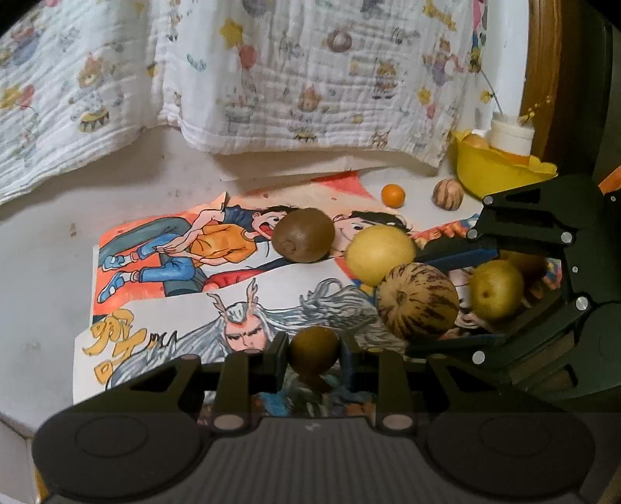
<question>What's the depth to the yellow lemon-like fruit located at (379, 254) in centimetres?</question>
<answer>23.3 centimetres</answer>
<question>depth from camera for the small olive-brown fruit located at (314, 349)
I need it in centimetres.</question>
<answer>14.3 centimetres</answer>
<question>Pick the farther one: the comic posters located at (174, 279) or the white cup located at (511, 136).</question>
<answer>the white cup</answer>
<question>Which sits further from the lens, the yellow bowl located at (500, 175) or the yellow-green pear located at (496, 289)?</question>
<answer>the yellow bowl</answer>
<question>Depth reading at the point at (444, 254) in centimetres?</question>
<answer>17.1 centimetres</answer>
